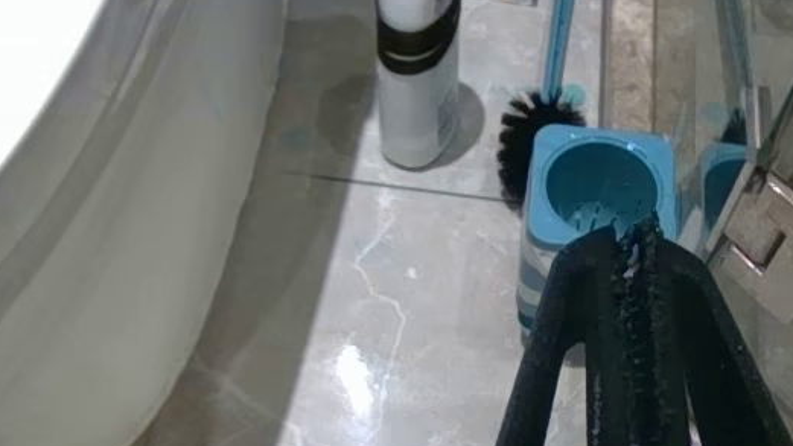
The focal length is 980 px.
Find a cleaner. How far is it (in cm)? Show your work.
Pixel: (417, 20)
Edge pixels: (376, 19), (458, 19)
Span in pixels = 458 − 376 = 82 px
Physical span ≈ 6.2 cm
Depth = focal length × physical span / span in pixels = 980 × 6.2 / 82 = 74.1 cm
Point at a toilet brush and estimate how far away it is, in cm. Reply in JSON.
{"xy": [548, 67], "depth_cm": 91.9}
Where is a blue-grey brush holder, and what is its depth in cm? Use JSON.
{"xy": [600, 195], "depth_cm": 72.7}
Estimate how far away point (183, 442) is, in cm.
73.2
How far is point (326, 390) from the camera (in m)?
0.766
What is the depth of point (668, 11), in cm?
91.5
